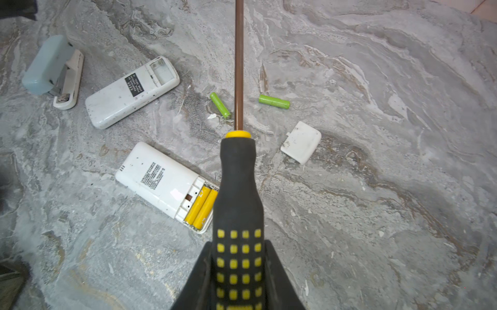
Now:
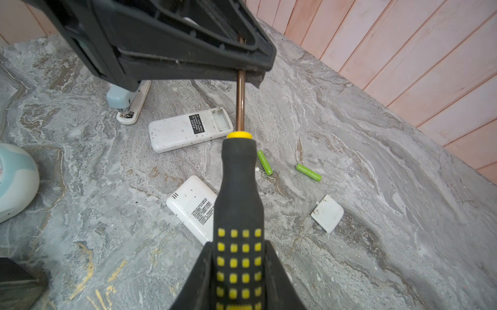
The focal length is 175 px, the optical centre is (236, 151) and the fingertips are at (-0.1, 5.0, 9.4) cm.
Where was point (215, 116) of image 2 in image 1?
[157, 69]
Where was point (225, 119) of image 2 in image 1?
[169, 69]
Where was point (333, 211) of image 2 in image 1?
[307, 138]
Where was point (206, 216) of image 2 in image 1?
[156, 180]
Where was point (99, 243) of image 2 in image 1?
[65, 229]
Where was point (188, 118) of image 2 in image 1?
[124, 81]
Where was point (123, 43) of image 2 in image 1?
out of view
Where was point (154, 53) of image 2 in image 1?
out of view
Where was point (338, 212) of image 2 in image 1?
[314, 137]
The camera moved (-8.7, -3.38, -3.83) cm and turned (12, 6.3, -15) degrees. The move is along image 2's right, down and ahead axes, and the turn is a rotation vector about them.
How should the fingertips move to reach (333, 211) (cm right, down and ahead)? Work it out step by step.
Match in image 1: (307, 138)
Lens distortion: small
With the camera's turn undone = (307, 138) rotated by (-12, -6.3, 15) degrees = (283, 190)
Disparity in x = 283 − 333 = -50 px
Pixels from centre = 283 − 236 = 47 px
Depth = (focal length × move right − pixels from centre × move ahead) ÷ disparity = (175 × (-8.7) − 47 × (-3.83)) ÷ (-50) = (-1522.5 − (-180.01)) ÷ (-50) = -1342.49 ÷ (-50) = 26.8 cm
Right of the camera ≈ 15.0 cm
Down from the camera ≈ 8.7 cm
From the fingertips = (right, down, depth) − fingertips = (15.0, 8.7, 26.8) − (-0.1, 5.0, 9.4) = (15.1, 3.7, 17.4) cm
Between the fingers? no
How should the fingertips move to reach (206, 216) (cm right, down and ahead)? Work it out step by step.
Match in image 1: (156, 180)
Lens distortion: small
With the camera's turn undone = (156, 180) rotated by (-12, -6.3, 15) degrees = (116, 195)
Disparity in x = 116 − 206 = -90 px
Pixels from centre = 116 − 236 = -120 px
Depth = (focal length × move right − pixels from centre × move ahead) ÷ disparity = (175 × (-8.7) − (-120) × (-3.83)) ÷ (-90) = (-1522.5 − 459.6) ÷ (-90) = -1982.1 ÷ (-90) = 22.0 cm
Right of the camera ≈ -3.7 cm
Down from the camera ≈ 7.7 cm
From the fingertips = (right, down, depth) − fingertips = (-3.7, 7.7, 22.0) − (-0.1, 5.0, 9.4) = (-3.6, 2.7, 12.6) cm
Between the fingers? no
